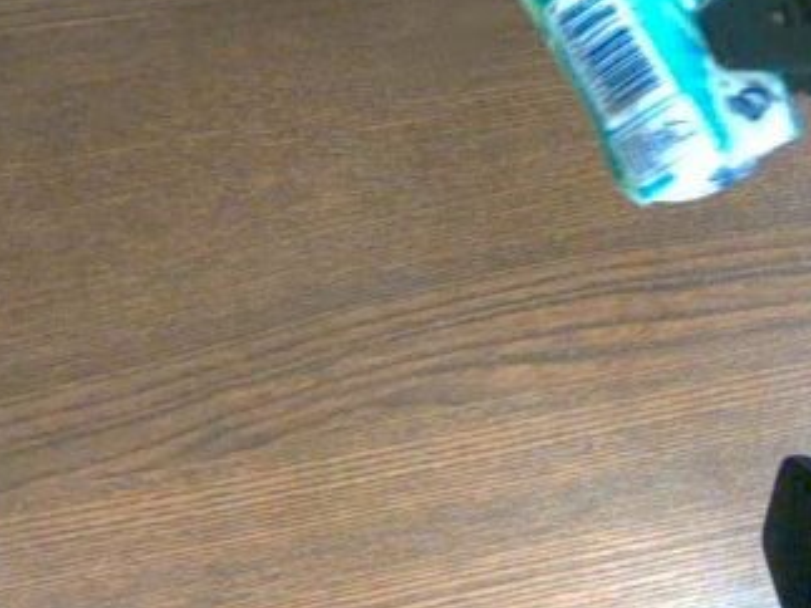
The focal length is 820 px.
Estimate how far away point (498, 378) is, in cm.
30.0
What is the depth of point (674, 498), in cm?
29.5
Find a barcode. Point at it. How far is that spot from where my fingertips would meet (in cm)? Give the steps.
Where the fingertips would meet: pixel (365, 509), depth ≈ 9.5 cm
Barcode: pixel (591, 18), depth ≈ 19.4 cm
Forward = object depth - fingertip depth = 19.4 - 9.5 = 9.9 cm
Right of the fingertips ≈ 5.3 cm
Down from the fingertips ≈ -8.2 cm
Straight-line distance = sqrt(forward^2 + right^2 + down^2) = sqrt(9.9^2 + 5.3^2 + (-8.2)^2) = 13.9 cm
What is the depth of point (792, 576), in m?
0.090
